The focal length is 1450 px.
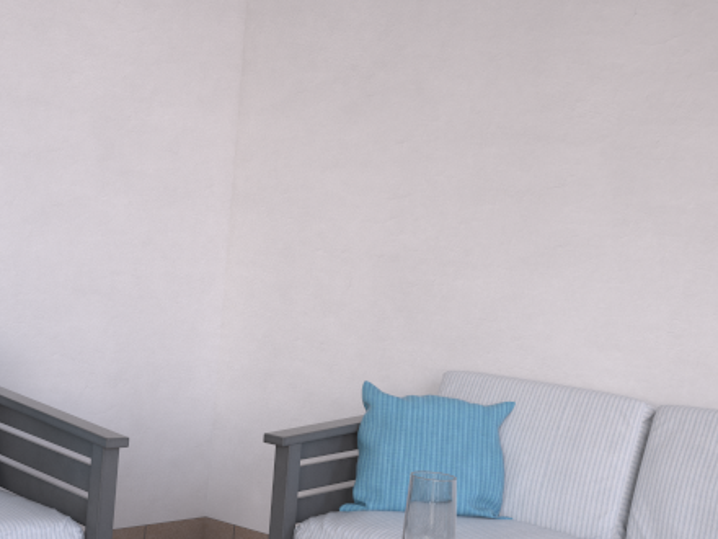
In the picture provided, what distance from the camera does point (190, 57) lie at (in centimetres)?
490

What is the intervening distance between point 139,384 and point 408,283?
3.21ft

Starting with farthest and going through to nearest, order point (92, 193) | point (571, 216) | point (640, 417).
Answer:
point (92, 193) → point (571, 216) → point (640, 417)

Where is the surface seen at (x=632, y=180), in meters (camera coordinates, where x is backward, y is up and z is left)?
(-4.16, 0.25, -0.77)

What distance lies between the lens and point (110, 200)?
4.67 metres

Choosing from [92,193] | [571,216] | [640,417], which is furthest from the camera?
[92,193]

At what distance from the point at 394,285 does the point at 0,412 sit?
1.35 m

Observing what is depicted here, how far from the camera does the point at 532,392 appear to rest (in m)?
4.11

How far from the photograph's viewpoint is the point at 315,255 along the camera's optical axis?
4869mm

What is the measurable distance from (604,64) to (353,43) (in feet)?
3.08

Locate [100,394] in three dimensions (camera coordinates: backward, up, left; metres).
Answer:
(-4.71, -0.41, 0.84)

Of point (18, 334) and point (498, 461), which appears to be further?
point (18, 334)

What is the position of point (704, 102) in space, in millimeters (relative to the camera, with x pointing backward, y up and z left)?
(-4026, 460, -940)

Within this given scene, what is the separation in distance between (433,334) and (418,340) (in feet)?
0.19

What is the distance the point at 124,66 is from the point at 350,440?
4.82 ft

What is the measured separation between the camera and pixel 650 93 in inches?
162

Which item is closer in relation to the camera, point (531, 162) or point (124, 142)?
point (531, 162)

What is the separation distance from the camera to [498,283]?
14.5 ft

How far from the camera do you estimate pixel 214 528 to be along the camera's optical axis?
16.8ft

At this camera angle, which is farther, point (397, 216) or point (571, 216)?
point (397, 216)

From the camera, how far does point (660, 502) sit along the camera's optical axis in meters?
3.77

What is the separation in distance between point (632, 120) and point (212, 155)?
1.55 metres

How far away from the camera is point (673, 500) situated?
148 inches
